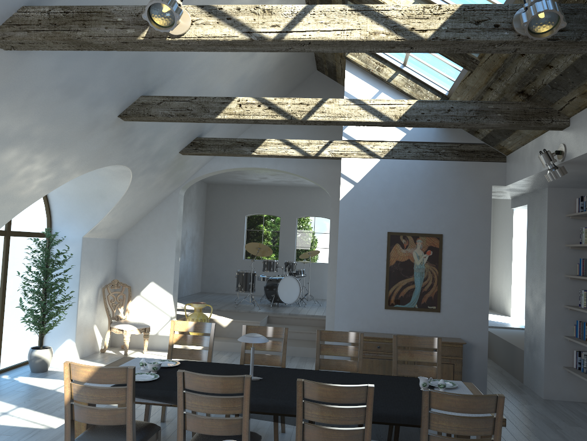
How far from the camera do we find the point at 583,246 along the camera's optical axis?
633 centimetres

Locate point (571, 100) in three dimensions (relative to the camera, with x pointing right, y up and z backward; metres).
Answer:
(2.52, 1.08, -4.60)

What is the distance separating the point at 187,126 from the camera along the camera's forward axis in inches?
269

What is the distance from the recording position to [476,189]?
6868 millimetres

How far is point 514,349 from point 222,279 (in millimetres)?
7921

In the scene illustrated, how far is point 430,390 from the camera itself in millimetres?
2991

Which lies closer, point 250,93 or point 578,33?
point 578,33

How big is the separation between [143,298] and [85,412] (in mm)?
5493

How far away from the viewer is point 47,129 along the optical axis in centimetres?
474

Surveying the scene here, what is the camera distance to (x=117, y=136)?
5749mm

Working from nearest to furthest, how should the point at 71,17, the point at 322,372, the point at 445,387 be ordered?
the point at 71,17 < the point at 445,387 < the point at 322,372

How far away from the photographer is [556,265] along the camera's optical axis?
22.0ft

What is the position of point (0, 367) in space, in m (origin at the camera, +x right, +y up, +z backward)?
(-3.81, -1.92, -6.62)

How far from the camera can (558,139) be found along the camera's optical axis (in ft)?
17.0

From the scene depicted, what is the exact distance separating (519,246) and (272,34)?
983cm

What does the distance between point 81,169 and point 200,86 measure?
1.69 m

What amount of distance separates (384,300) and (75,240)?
4576mm

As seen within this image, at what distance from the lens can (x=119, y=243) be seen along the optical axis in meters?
8.68

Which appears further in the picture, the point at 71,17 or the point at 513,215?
the point at 513,215

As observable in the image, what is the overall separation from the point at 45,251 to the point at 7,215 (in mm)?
1368

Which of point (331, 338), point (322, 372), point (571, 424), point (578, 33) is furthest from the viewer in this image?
point (571, 424)

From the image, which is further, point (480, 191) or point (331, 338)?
point (480, 191)

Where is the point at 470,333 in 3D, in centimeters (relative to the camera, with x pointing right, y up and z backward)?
(236, -150, -676)
